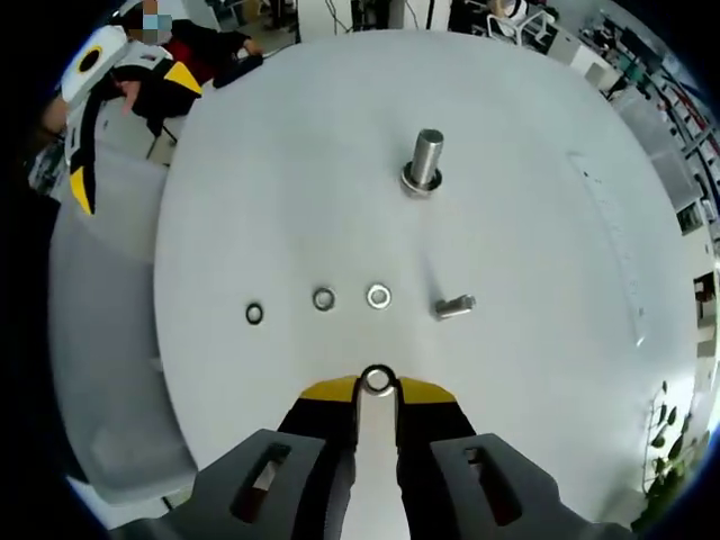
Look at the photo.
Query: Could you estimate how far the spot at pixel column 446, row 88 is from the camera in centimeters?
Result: 24.5
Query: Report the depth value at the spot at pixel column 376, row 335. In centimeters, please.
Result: 17.8
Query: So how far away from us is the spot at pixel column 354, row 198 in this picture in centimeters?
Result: 20.5
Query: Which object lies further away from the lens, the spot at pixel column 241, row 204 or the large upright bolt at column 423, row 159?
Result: spot at pixel column 241, row 204
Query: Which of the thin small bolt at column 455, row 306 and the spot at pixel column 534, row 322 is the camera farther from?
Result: spot at pixel column 534, row 322
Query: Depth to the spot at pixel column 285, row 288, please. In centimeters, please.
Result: 18.9
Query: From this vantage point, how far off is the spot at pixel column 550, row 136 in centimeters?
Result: 22.5
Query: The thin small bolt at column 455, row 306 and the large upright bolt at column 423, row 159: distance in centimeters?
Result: 10.7
